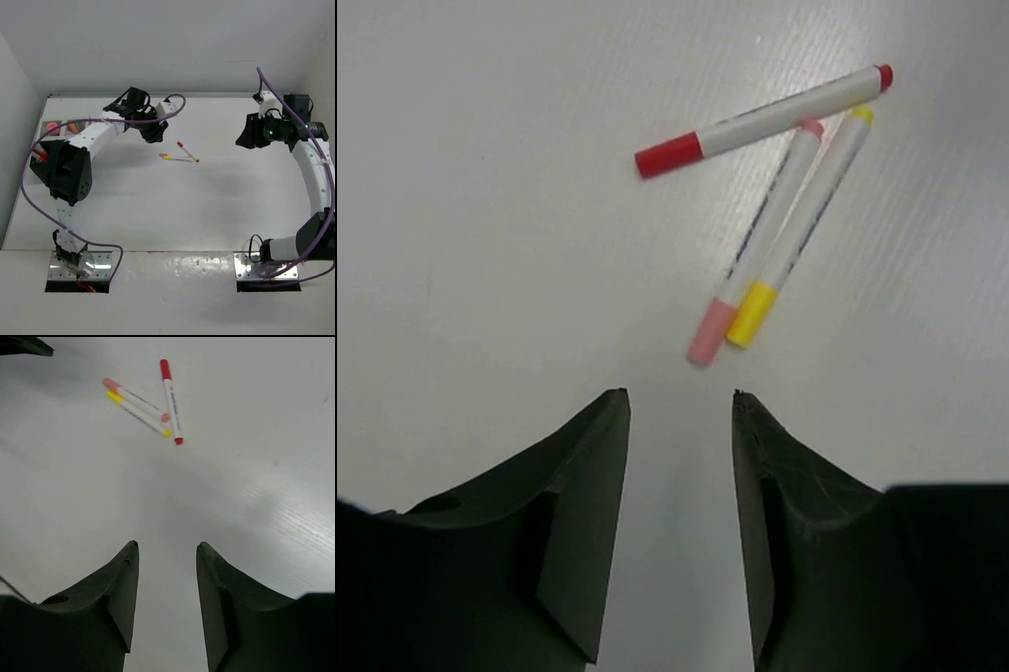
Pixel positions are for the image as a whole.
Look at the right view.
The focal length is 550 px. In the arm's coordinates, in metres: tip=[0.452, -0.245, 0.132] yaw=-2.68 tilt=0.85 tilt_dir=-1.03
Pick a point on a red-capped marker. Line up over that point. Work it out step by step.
Red-capped marker: pixel (760, 121)
Spot straight below the gripper: (705, 367)
Error right in the image ≈ 0.025 m
Error up in the image ≈ 0.114 m
Image right, in the arm's axes = (cos(yaw), sin(yaw)) = (cos(-2.68), sin(-2.68)) = (-0.895, -0.445)
Image up, in the arm's axes = (-sin(yaw), cos(yaw)) = (0.445, -0.895)
Move = error right × image right + error up × image up = 0.025 × (-0.895, -0.445) + 0.114 × (0.445, -0.895) = (0.028, -0.113) m
Target = tip + move = (0.452, -0.245) + (0.028, -0.113) = (0.480, -0.358) m
Length of the move = √(0.028² + (-0.113)²) = 0.116 m
Lined up to begin with (within 0.02 m)? 0.116 ≥ 0.02, so no
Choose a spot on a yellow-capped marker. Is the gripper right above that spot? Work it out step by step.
Yellow-capped marker: pixel (800, 231)
Spot straight below the gripper: (705, 367)
Error right in the image ≈ 0.044 m
Error up in the image ≈ 0.063 m
Image right, in the arm's axes = (cos(yaw), sin(yaw)) = (cos(-2.68), sin(-2.68)) = (-0.895, -0.445)
Image up, in the arm's axes = (-sin(yaw), cos(yaw)) = (0.445, -0.895)
Move = error right × image right + error up × image up = 0.044 × (-0.895, -0.445) + 0.063 × (0.445, -0.895) = (-0.011, -0.076) m
Target = tip + move = (0.452, -0.245) + (-0.011, -0.076) = (0.441, -0.321) m
Length of the move = √((-0.011)² + (-0.076)²) = 0.077 m
Lined up (within 0.02 m)? 0.077 ≥ 0.02, so no
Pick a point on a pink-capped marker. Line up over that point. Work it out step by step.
Pink-capped marker: pixel (755, 249)
Spot straight below the gripper: (705, 367)
Error right in the image ≈ 0.023 m
Error up in the image ≈ 0.055 m
Image right, in the arm's axes = (cos(yaw), sin(yaw)) = (cos(-2.68), sin(-2.68)) = (-0.895, -0.445)
Image up, in the arm's axes = (-sin(yaw), cos(yaw)) = (0.445, -0.895)
Move = error right × image right + error up × image up = 0.023 × (-0.895, -0.445) + 0.055 × (0.445, -0.895) = (0.004, -0.059) m
Target = tip + move = (0.452, -0.245) + (0.004, -0.059) = (0.456, -0.304) m
Length of the move = √(0.004² + (-0.059)²) = 0.059 m
Lined up to begin with (within 0.02 m)? 0.059 ≥ 0.02, so no
